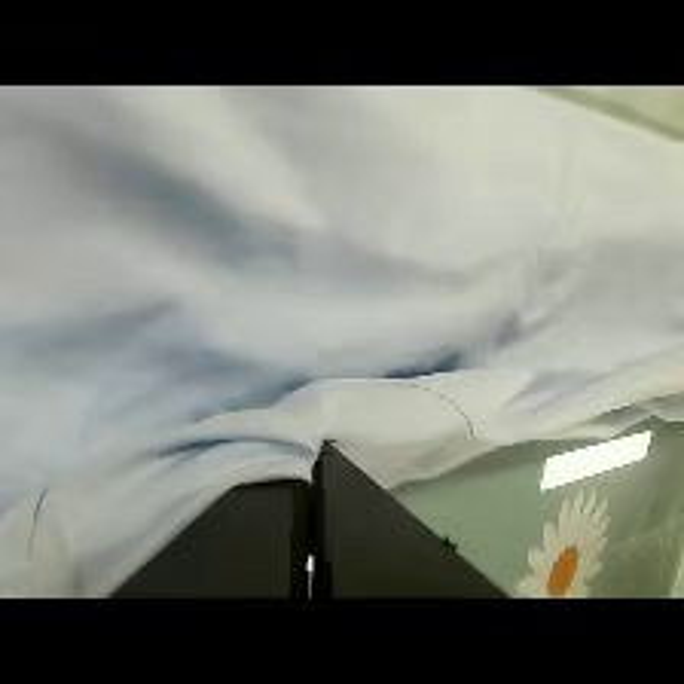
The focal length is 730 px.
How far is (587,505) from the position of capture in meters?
0.511

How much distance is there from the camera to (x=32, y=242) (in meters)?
0.219

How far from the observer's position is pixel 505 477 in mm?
433

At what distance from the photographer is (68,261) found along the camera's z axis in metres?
0.227

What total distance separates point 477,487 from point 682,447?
10.08 inches

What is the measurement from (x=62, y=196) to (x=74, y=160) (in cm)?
1.2

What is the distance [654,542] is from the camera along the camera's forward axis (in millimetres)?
602

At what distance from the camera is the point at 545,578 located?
499 mm

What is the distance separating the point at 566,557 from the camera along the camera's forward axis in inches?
20.10

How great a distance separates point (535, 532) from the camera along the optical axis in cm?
47.5

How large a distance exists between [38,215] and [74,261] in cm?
1.7

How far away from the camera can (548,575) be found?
50.0cm

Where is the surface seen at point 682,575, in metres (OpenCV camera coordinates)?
(0.324, 0.198, 0.655)

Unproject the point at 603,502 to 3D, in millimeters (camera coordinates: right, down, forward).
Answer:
(203, 106, 524)

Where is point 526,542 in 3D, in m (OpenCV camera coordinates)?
(0.133, 0.121, 0.471)

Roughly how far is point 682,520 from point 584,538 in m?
0.161
